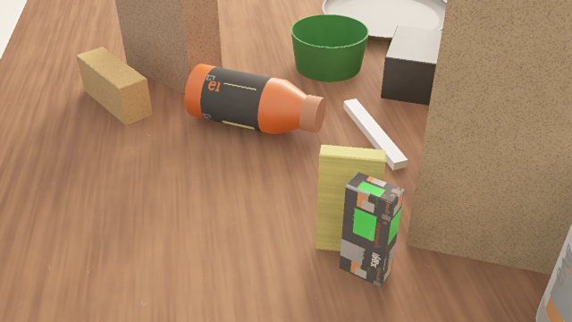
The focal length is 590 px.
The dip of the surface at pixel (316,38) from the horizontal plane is 82°.
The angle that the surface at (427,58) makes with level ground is 2°.
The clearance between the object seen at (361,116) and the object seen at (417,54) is 3 cm.
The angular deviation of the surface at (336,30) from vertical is 7°.
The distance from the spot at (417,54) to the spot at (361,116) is 8 cm.
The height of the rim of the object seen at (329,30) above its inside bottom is 3 cm.
